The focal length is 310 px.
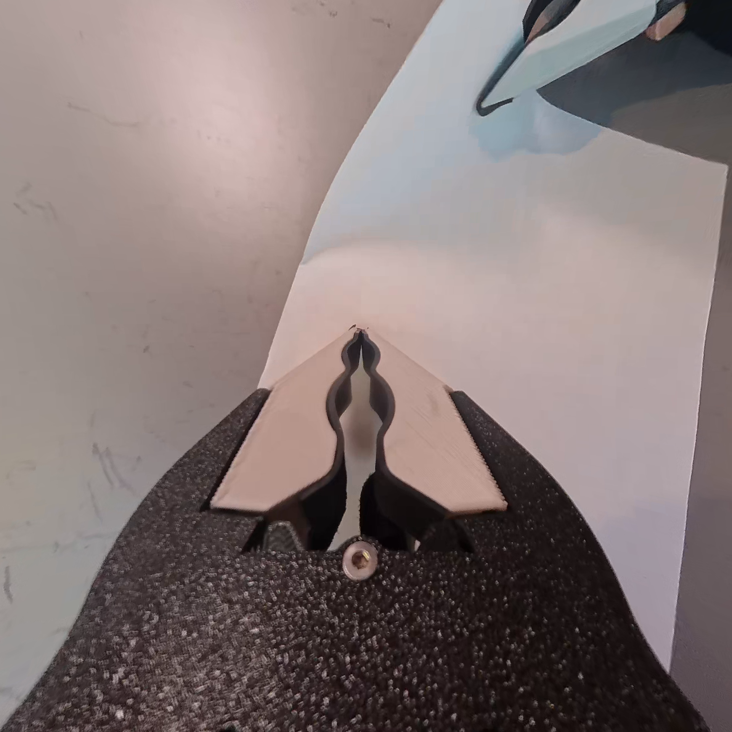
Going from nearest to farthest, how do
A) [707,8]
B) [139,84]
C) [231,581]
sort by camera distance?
1. [231,581]
2. [139,84]
3. [707,8]

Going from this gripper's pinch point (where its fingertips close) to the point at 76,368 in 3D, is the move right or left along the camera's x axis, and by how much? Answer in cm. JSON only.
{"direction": "left", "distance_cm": 13.5}

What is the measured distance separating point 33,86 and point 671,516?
391mm

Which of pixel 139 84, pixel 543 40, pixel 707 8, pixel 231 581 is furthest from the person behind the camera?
pixel 707 8

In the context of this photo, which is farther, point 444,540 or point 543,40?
point 543,40

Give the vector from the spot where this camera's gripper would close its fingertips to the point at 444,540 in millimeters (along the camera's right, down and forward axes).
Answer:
(15, 47, -94)

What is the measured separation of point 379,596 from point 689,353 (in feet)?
0.69

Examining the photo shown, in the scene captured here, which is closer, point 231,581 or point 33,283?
point 231,581

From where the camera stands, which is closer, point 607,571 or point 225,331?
point 607,571

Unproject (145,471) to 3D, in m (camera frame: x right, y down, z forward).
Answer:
(-0.100, 0.048, 0.139)

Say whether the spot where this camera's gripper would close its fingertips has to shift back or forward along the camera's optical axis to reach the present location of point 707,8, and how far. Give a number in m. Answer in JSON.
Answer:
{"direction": "forward", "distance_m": 0.033}

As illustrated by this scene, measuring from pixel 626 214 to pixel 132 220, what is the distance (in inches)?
10.43

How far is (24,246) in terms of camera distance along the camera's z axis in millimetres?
149

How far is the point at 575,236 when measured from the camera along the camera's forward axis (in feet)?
0.56

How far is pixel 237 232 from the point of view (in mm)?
157

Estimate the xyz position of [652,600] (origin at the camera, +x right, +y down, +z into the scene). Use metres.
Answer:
(0.136, 0.111, 0.145)

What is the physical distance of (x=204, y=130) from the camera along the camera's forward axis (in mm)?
163

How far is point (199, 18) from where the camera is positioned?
0.17 meters

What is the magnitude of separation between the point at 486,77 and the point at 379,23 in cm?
8.2

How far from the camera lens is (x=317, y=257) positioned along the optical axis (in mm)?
159

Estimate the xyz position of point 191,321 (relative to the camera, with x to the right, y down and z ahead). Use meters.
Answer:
(-0.085, -0.022, 0.150)

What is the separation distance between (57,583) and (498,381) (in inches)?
8.55

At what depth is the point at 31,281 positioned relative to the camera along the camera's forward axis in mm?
147

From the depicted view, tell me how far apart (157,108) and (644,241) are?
0.28 meters

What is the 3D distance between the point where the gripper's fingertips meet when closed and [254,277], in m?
0.06

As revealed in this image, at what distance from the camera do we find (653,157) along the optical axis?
179mm

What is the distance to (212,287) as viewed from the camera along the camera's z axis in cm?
15.3
